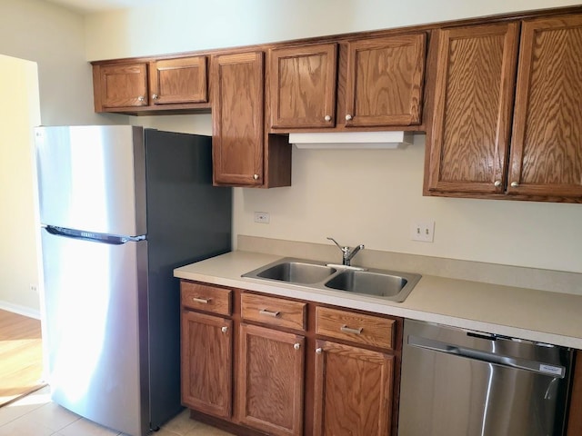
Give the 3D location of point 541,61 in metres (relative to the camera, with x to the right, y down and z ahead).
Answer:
(1.02, -0.64, 1.65)

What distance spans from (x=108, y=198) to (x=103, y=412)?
1218 millimetres

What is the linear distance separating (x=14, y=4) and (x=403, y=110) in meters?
2.25

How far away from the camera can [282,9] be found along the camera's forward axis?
2189 mm

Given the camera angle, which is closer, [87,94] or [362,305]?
[362,305]

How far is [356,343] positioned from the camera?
1836mm

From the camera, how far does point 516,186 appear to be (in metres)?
1.74

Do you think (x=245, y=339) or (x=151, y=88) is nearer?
(x=245, y=339)

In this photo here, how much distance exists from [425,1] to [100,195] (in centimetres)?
183

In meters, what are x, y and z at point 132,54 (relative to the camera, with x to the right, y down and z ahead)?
(-1.03, -1.06, 2.63)

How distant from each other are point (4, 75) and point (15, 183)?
0.93 meters

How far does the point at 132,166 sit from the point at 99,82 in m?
1.18

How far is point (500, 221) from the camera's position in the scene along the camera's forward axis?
2066 millimetres

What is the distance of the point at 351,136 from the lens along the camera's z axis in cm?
208

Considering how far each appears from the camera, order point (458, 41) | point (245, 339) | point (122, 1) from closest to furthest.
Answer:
1. point (458, 41)
2. point (245, 339)
3. point (122, 1)

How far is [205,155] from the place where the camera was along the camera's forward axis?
246 cm

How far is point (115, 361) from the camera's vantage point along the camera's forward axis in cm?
217

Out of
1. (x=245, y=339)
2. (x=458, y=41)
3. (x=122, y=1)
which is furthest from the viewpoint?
(x=122, y=1)

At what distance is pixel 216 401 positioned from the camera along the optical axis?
222cm

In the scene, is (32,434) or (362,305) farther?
(32,434)

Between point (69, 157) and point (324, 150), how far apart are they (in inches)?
55.4

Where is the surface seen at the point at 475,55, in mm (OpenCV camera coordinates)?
(800, -706, 1758)

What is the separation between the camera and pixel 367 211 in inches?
93.4
